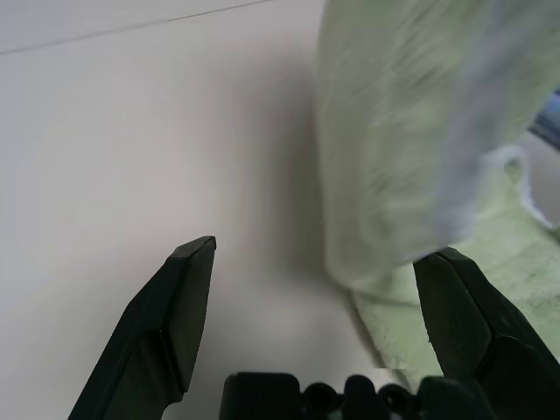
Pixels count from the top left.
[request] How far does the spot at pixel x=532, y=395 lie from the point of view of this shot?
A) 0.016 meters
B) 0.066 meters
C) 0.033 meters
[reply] B
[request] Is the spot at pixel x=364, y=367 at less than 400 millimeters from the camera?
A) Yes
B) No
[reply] A
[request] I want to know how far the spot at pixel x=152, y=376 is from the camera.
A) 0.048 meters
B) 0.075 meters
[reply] B
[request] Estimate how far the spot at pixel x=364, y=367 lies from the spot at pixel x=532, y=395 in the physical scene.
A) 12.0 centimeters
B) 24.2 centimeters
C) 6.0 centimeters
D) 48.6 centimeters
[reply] A
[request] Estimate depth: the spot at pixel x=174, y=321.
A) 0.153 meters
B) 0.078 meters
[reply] B
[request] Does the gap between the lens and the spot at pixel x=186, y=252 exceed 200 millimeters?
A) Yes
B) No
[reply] B
